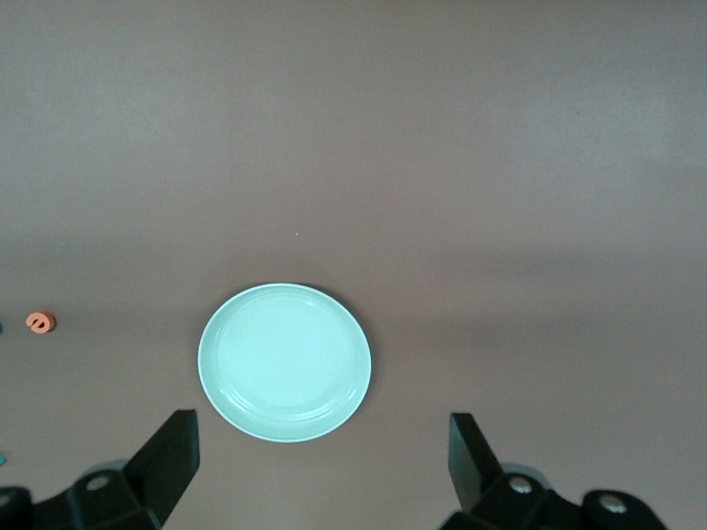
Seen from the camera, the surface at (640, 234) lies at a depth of 481 millimetres.
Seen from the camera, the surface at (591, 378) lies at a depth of 519 millimetres.
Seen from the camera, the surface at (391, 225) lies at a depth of 477 millimetres.
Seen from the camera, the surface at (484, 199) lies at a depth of 471 millimetres.
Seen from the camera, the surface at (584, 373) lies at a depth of 518 millimetres.
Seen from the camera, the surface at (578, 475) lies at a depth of 550 millimetres.
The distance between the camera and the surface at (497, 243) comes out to 482 millimetres.
